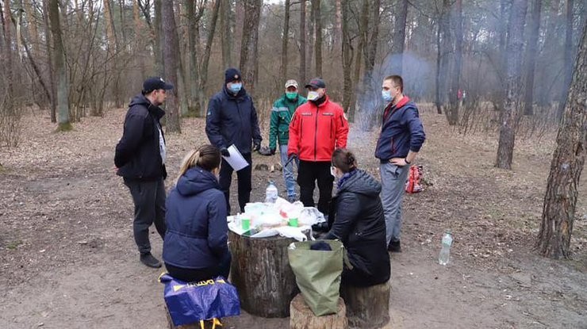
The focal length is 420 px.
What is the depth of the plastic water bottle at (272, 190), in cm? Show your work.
Opposite edges: (272, 181), (270, 203)
Actual size: about 23.4 cm
Size in the image = sqrt((272 - 270)^2 + (203 - 181)^2) = 22 px
Distance = focal length * actual size / size in the image = 420 * 23.4 / 22 = 446.7 cm
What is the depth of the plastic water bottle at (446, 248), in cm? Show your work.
Opposite edges: (448, 232), (443, 265)
Actual size: about 36.0 cm
Size in the image = sqrt((448 - 443)^2 + (265 - 232)^2) = 33 px
Distance = focal length * actual size / size in the image = 420 * 36.0 / 33 = 458.2 cm
